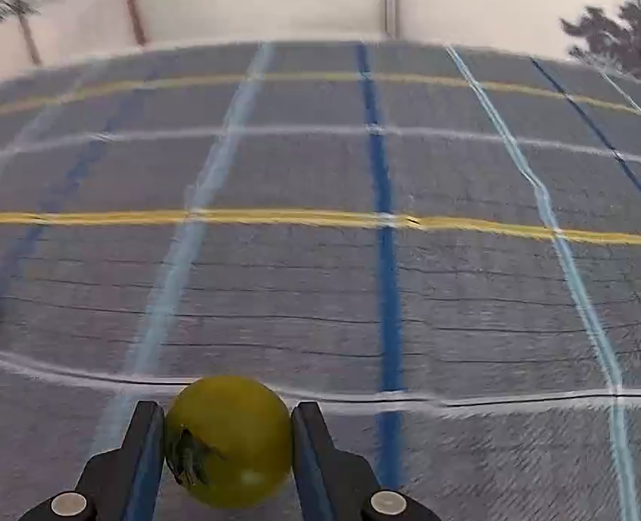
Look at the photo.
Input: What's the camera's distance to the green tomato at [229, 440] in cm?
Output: 10.6
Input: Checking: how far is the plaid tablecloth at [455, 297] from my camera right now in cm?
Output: 21.0
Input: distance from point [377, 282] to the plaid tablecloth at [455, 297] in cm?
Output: 3.7
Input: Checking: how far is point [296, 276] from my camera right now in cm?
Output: 21.9
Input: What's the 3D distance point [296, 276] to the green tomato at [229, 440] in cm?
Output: 11.9
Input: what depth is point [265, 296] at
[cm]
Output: 21.0
